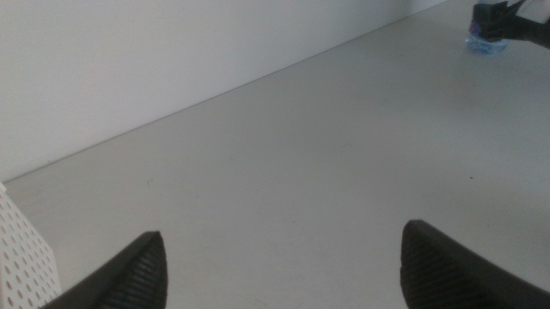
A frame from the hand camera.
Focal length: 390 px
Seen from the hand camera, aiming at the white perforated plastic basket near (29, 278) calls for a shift down.
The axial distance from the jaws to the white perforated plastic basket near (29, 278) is 201 mm.
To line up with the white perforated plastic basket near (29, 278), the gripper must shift left.
